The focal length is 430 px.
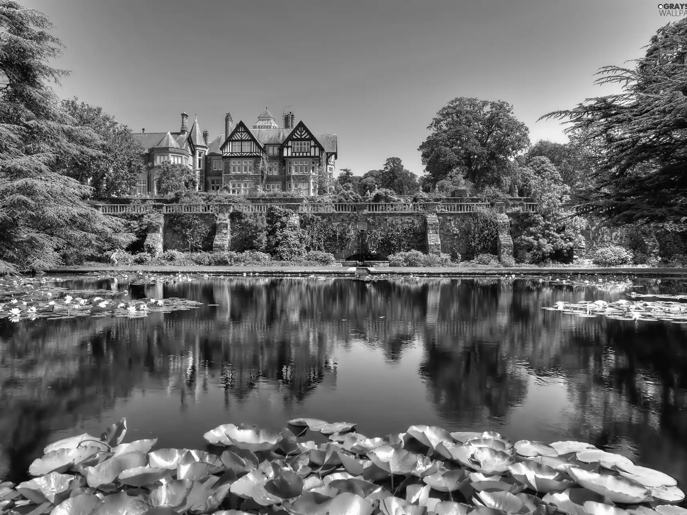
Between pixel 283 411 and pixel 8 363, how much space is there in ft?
9.68

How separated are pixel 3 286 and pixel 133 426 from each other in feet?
28.5

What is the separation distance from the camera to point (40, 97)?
14041 mm

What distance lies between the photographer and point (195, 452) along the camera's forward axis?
6.71 ft

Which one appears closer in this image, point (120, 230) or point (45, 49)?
point (45, 49)

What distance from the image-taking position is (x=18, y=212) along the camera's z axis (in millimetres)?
12002

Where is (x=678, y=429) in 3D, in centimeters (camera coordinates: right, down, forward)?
(210, 108, 280)

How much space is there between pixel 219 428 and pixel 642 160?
16.2 meters

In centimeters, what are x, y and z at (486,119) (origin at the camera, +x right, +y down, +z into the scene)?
(1352, -1310, 4147)

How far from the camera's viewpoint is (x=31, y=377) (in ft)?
11.9

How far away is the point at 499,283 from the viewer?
44.1ft

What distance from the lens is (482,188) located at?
4136cm

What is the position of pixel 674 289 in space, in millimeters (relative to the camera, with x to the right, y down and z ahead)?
(7959, 760, 10736)

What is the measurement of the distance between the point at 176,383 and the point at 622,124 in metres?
15.1

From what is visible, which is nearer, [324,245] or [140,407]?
[140,407]

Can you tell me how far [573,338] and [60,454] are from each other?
548 centimetres

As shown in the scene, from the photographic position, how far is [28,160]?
12203 mm

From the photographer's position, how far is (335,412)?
3.01 m

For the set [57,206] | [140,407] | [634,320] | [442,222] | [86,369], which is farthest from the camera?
[442,222]

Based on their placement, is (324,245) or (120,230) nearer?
(120,230)

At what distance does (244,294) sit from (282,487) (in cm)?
862

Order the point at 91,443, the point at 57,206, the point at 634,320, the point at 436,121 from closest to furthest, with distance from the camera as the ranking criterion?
the point at 91,443
the point at 634,320
the point at 57,206
the point at 436,121

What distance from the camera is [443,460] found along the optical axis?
7.00ft
